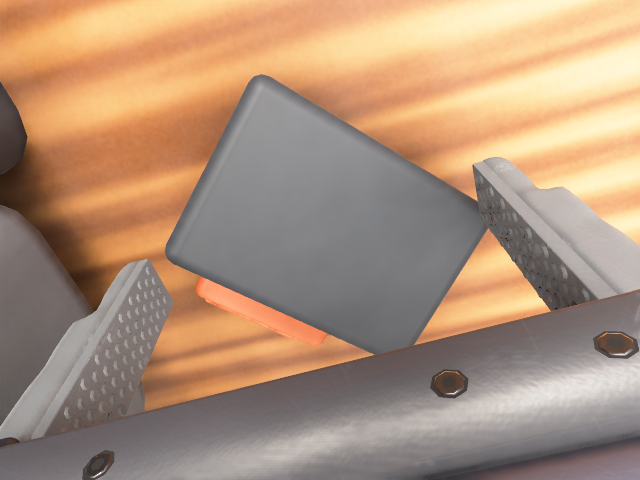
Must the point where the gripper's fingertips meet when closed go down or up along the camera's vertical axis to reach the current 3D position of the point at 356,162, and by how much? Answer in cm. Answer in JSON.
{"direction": "up", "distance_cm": 2.5}

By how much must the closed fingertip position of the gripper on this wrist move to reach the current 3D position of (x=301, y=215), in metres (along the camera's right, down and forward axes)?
(-0.004, -0.007, -0.001)

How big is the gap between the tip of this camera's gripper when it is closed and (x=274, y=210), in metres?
0.02

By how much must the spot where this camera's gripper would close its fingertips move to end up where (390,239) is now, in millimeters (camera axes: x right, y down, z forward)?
(28, 1, 6)

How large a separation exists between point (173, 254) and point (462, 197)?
102mm

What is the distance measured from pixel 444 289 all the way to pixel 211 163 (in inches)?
3.74

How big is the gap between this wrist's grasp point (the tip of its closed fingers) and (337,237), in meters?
0.009

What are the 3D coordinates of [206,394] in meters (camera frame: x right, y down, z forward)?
(-0.062, 0.084, 0.251)

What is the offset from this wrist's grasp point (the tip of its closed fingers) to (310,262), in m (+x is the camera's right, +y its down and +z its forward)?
(-0.001, 0.009, 0.004)

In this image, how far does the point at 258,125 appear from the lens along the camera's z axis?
14.5 cm

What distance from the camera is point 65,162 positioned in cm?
18.6

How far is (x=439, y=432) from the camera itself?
5.4cm

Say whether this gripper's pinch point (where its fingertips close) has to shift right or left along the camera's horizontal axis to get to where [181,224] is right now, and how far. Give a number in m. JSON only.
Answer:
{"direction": "left", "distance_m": 0.043}

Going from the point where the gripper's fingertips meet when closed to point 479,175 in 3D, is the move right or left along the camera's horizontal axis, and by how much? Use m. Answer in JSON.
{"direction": "right", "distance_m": 0.051}

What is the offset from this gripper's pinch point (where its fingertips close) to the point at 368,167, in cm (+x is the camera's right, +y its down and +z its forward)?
(1.9, -2.3, -0.2)

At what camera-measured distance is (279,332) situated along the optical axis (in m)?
0.22

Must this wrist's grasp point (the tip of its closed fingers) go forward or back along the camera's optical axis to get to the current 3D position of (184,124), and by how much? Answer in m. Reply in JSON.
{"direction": "forward", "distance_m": 0.024}

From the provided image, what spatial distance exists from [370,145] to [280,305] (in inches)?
2.50

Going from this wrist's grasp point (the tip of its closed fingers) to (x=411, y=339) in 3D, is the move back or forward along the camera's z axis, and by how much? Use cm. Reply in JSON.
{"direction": "forward", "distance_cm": 1.9}

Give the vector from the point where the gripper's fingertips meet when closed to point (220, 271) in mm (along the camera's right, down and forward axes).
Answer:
(-31, 11, 0)
